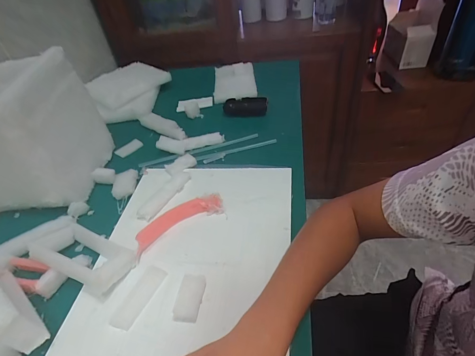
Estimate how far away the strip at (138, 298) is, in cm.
40.0
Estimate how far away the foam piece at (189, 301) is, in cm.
37.8
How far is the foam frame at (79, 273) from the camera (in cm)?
43.6
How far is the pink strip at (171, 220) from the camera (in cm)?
47.0
